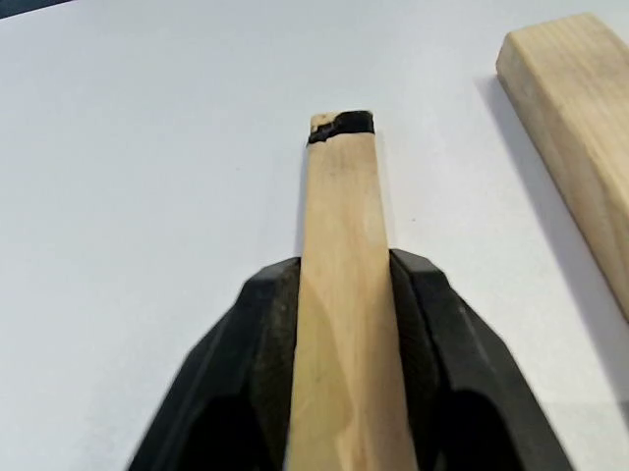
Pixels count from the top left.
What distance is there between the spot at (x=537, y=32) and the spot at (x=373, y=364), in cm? around 15.8 cm
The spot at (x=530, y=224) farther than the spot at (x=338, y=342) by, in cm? around 3.0 cm
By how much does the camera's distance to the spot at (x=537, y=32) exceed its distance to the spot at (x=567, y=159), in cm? around 2.4 cm
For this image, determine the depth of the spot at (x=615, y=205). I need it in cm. around 8.5 cm
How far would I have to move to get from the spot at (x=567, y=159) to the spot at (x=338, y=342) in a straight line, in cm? around 10.3 cm
